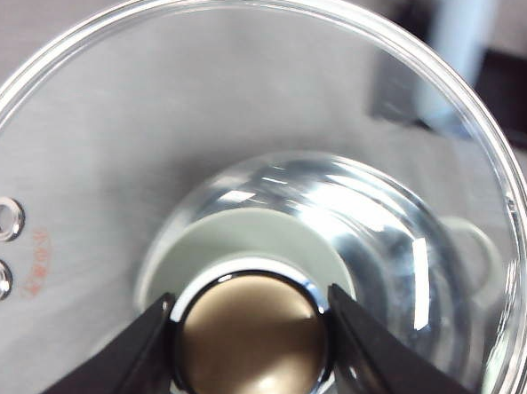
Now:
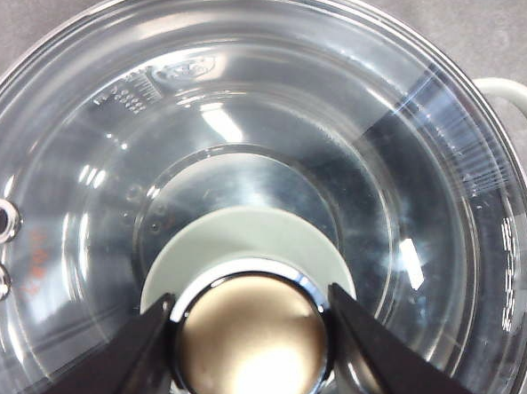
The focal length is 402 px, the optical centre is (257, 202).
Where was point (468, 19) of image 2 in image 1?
[451, 184]
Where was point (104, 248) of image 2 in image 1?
hidden
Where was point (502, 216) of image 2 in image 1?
[466, 296]
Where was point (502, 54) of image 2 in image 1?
[472, 208]
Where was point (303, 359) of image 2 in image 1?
moved
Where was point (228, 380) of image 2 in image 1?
moved
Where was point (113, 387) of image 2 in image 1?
on the gripper
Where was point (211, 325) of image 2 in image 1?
moved
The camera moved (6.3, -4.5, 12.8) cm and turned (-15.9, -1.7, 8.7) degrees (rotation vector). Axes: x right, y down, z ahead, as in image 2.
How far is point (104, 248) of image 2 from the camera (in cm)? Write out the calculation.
In image 1: hidden, so can't triangulate
Depth ≈ 23.6 cm
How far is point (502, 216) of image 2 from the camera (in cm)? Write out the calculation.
In image 1: (466, 296)
Lens distortion: small
Without the rotation = (466, 296) rotated by (15.9, 1.7, -8.7) degrees = (482, 150)
Parallax in y = 150 - 216 = -66 px
Pixels from centre = 150 - 202 = -52 px
Depth = (focal length * move down - pixels from centre * move ahead) / parallax = (402 * (-4.5) - (-52) * 12.8) / (-66) = (-1809 - (-665.6)) / (-66) = -1143.4 / (-66) = 17.3 cm
